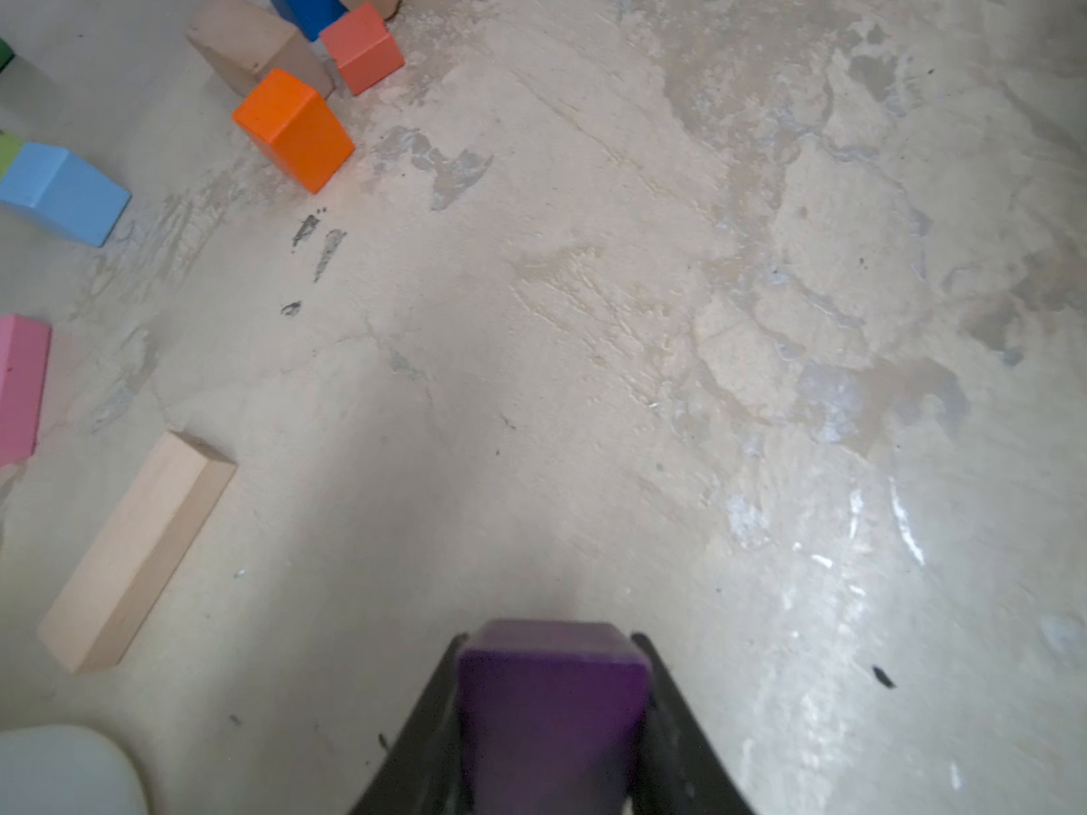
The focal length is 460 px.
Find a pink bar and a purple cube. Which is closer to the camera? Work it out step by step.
Pink bar: pixel (9, 417), depth ≈ 18.6 cm
Purple cube: pixel (553, 680), depth ≈ 6.9 cm
Comparison: 6.9 < 18.6
Answer: purple cube
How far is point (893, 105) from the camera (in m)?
0.17
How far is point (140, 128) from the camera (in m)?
0.24
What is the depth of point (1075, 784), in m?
0.11
